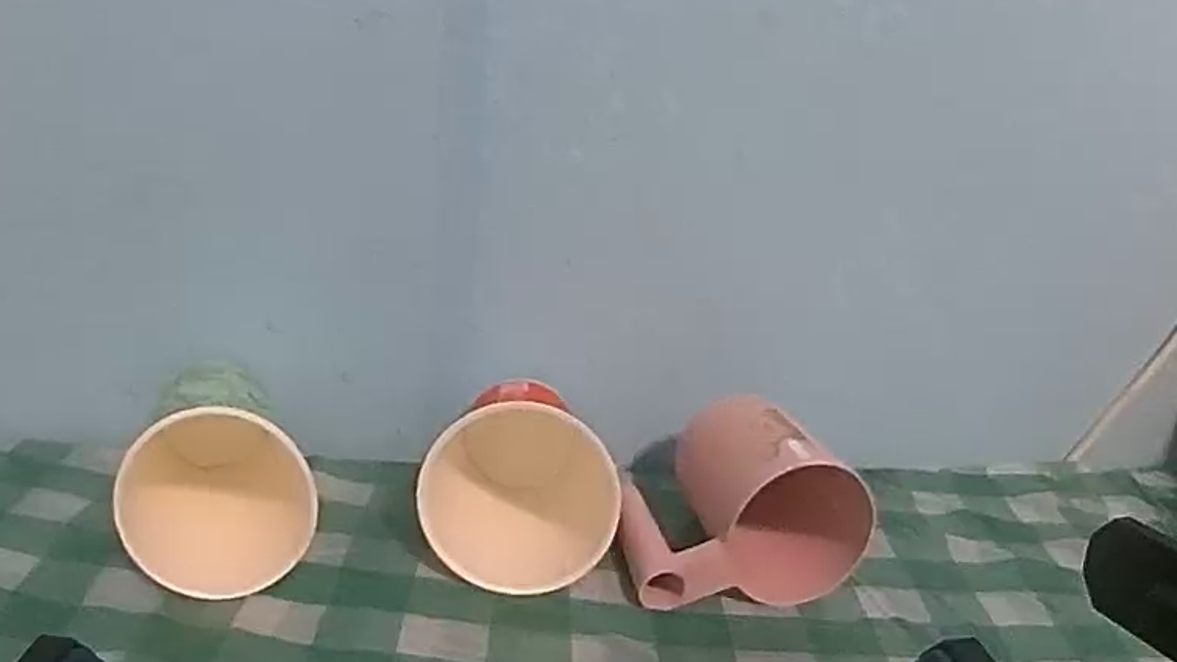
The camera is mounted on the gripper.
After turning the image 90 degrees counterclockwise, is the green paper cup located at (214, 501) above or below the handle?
below
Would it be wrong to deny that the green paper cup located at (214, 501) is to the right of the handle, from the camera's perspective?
no
